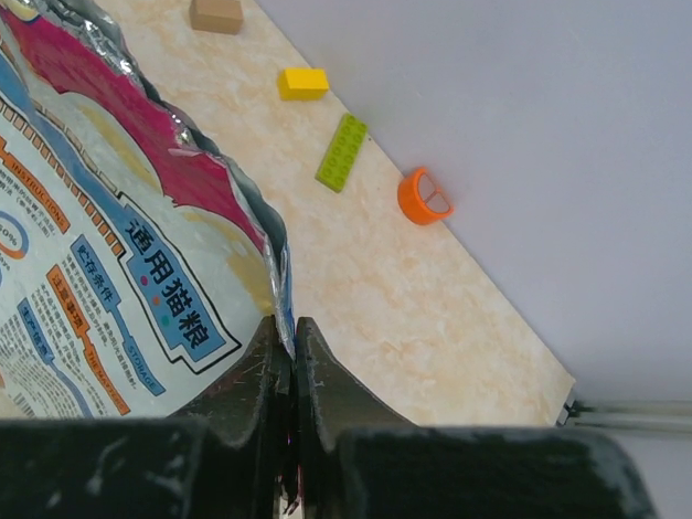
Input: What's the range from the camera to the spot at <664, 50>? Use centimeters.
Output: I'd say 37.0 cm.
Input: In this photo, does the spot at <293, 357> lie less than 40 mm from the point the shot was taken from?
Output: nope
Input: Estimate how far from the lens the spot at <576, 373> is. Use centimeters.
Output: The spot at <576, 373> sits about 64.7 cm away.
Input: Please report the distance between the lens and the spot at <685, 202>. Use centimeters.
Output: It's roughly 43.2 cm from the lens.
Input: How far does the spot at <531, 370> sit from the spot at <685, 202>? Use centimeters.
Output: Close to 27.0 cm.
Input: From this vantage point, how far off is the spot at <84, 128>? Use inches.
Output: 5.5 in from the camera.
